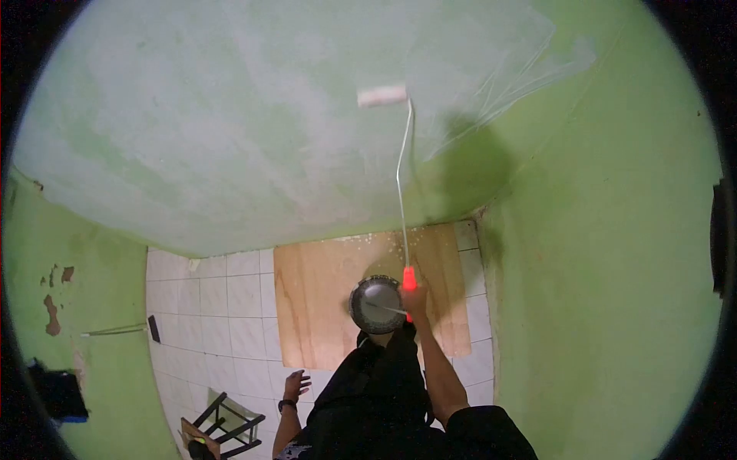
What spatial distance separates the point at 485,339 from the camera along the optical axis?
1.254 meters

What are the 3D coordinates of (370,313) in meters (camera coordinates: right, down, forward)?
(0.015, 0.429, 1.314)

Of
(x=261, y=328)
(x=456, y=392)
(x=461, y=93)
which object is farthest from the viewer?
(x=261, y=328)

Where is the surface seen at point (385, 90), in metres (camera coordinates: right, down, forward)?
(0.040, -0.337, 0.463)

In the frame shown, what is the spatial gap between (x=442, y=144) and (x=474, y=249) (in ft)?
3.055

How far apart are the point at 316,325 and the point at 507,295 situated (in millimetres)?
1167

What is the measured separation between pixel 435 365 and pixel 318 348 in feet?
3.664

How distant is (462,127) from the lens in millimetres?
618

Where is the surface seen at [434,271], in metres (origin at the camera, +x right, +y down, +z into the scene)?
(0.419, 0.204, 1.432)

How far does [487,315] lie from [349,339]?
2.888 feet

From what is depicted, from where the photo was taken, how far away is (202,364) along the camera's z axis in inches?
54.25

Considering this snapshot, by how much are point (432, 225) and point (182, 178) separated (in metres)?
1.436

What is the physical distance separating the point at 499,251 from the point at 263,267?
1.517 meters

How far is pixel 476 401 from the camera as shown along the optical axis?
3.646 ft

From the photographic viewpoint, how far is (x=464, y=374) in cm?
122.0

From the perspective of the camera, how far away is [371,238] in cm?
153.4

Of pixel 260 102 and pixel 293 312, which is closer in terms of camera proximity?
pixel 260 102

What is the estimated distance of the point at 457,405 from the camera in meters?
0.362

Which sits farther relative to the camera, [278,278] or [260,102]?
[278,278]

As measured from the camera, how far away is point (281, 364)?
1356mm

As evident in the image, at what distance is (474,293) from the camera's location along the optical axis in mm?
1352

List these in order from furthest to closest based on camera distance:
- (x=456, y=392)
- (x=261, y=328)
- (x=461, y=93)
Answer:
(x=261, y=328), (x=461, y=93), (x=456, y=392)

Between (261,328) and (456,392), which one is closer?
(456,392)
